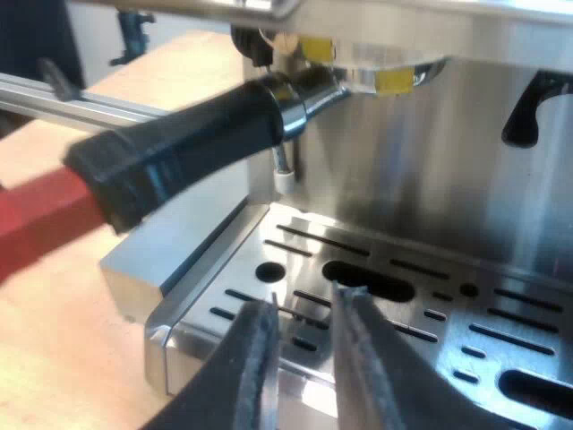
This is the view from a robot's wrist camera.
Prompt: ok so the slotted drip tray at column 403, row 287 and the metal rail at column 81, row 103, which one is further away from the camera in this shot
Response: The metal rail

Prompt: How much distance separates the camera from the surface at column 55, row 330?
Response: About 381 mm

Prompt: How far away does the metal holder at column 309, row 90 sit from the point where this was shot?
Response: About 283 mm

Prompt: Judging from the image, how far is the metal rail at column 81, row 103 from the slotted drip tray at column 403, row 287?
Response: About 429 mm

